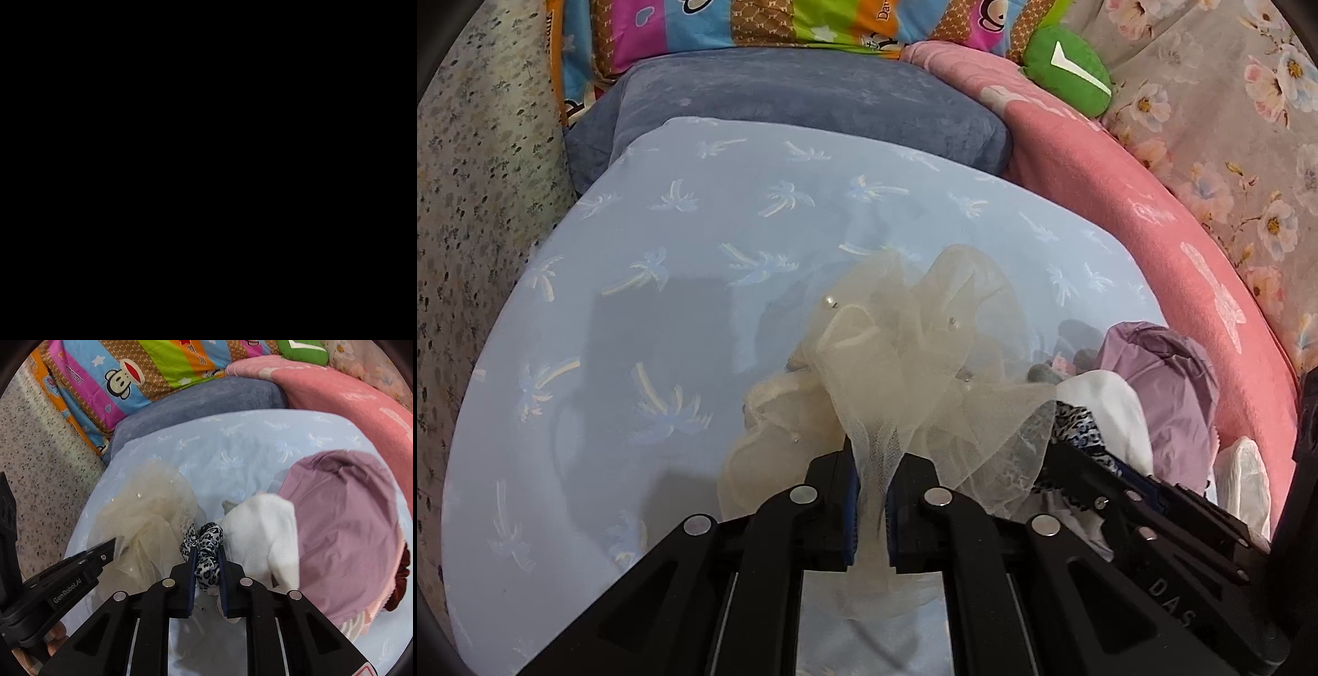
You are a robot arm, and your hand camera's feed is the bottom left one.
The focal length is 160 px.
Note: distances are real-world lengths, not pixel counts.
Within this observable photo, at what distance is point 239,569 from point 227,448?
209 mm

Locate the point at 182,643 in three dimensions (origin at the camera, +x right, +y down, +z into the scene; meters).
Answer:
(-0.024, 0.127, 0.119)

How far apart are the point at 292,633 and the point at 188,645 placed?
0.116 metres

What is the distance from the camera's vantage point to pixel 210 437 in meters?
0.279

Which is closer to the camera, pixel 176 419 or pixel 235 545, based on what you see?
pixel 235 545

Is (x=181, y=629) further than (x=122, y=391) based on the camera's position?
No

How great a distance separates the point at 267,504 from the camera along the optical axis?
11.8cm

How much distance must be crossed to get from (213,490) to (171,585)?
151 millimetres

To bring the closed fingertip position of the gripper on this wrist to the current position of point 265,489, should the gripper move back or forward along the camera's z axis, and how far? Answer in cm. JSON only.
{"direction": "forward", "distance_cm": 5.5}

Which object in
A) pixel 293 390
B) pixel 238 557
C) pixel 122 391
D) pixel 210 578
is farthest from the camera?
pixel 122 391

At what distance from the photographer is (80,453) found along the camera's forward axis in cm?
54.4

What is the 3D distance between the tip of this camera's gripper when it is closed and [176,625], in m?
0.082

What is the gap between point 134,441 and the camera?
41.7cm

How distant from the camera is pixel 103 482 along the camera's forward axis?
0.339 meters

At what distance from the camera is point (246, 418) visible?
288 mm

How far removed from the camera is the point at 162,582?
0.252ft

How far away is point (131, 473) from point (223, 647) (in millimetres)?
334

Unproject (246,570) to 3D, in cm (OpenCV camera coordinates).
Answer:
(2.8, 4.0, 10.7)

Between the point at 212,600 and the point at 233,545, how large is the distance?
0.061 metres

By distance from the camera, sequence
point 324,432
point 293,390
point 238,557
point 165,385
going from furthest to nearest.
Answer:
point 165,385
point 293,390
point 324,432
point 238,557

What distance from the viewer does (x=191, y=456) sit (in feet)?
0.860

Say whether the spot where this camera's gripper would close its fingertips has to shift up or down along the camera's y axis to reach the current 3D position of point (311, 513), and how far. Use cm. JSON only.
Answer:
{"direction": "up", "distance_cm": 3.7}

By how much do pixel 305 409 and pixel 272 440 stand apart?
0.377 metres

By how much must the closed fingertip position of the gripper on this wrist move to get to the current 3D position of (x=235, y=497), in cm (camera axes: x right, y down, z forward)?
(3.3, -5.6, 6.2)

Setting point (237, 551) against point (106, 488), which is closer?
point (237, 551)

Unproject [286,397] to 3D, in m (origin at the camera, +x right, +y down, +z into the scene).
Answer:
(0.319, -0.468, 0.458)

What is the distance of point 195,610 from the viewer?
13.5cm
